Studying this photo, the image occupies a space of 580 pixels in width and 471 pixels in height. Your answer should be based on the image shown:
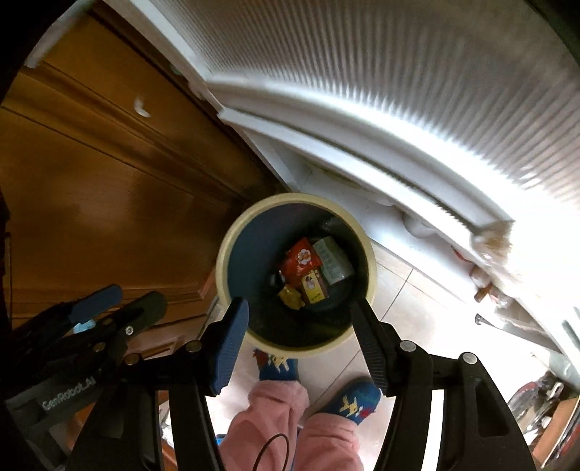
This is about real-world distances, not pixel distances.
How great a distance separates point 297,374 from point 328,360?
8.9 centimetres

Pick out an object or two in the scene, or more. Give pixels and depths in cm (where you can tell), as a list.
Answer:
- yellow wrapper (291, 296): 51.4 cm
- small carton (314, 284): 50.0 cm
- red snack bag (302, 260): 51.2 cm
- white ribbed door (417, 91)
- grey-green packet (332, 260): 47.6 cm

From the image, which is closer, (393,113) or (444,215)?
(393,113)

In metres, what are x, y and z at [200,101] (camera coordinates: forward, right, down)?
(0.228, -0.113, -0.172)

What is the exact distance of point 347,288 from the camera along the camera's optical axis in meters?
0.472

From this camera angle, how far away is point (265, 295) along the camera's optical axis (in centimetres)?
48.0

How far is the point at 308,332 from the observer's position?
397mm

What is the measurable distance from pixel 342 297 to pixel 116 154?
47.7 cm

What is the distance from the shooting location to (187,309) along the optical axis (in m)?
0.479

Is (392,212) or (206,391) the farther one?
(392,212)

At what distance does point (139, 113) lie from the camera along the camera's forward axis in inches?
6.86

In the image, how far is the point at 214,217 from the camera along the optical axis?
40.4cm

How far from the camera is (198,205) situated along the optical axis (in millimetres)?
349

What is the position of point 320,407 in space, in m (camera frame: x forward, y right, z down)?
(0.511, 0.086, 0.481)

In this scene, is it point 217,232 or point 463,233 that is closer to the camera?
point 463,233

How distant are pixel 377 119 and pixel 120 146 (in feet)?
0.810

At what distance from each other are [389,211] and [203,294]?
456 mm

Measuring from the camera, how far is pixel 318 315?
1.576 ft
